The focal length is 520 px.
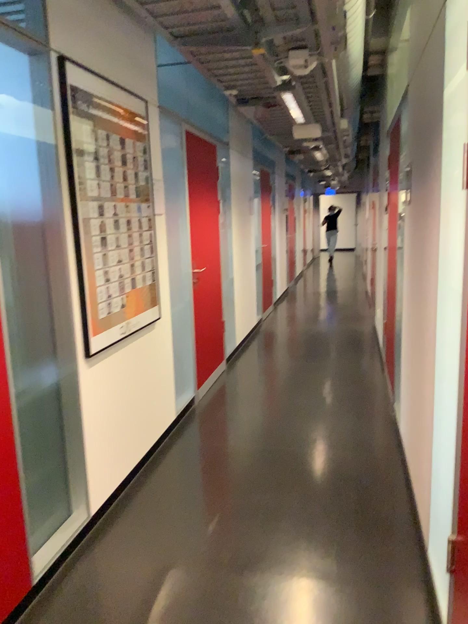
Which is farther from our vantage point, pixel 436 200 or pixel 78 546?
pixel 78 546

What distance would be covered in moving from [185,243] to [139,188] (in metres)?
1.00

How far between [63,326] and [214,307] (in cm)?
253

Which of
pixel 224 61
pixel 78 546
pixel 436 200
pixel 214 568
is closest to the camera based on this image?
pixel 436 200

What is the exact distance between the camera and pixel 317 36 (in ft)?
8.84

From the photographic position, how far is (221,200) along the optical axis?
484 cm

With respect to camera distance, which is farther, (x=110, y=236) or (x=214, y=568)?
(x=110, y=236)

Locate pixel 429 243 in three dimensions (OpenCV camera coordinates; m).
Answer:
(0.80, -0.25, 2.12)

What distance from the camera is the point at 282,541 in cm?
232

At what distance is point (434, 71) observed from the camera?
1.81 meters

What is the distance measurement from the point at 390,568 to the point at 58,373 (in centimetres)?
163

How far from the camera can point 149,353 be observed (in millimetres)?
3119

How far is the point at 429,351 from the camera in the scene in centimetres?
211

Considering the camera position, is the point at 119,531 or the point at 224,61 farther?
the point at 224,61

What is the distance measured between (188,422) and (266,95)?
2.48 meters

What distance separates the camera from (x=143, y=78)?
295 centimetres

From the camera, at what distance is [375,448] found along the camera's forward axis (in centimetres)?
320

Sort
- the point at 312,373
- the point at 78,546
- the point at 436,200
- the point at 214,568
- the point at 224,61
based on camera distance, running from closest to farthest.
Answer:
the point at 436,200 → the point at 214,568 → the point at 78,546 → the point at 224,61 → the point at 312,373

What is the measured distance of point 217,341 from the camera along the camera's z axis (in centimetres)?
487

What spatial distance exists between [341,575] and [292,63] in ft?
8.82

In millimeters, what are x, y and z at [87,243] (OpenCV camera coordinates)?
(-659, -278, 2342)

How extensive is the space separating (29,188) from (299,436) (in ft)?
7.49

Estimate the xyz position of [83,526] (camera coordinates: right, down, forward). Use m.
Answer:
(-0.70, 1.03, 2.40)
